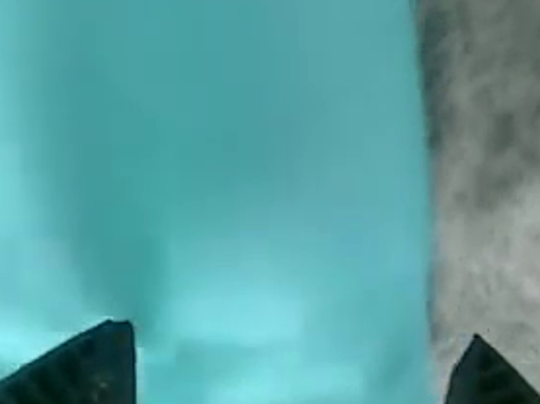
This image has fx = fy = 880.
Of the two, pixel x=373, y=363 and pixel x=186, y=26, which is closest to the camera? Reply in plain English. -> Pixel x=186, y=26 is the nearer one.
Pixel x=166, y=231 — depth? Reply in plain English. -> Maybe 5.2 inches.
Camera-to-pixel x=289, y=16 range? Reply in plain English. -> I'd say 4.7 inches.
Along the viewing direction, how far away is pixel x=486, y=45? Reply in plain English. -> Roughly 5.1 inches.
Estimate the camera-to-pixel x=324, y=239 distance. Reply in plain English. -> I'd say 5.3 inches.
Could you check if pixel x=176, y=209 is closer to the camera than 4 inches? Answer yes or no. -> no
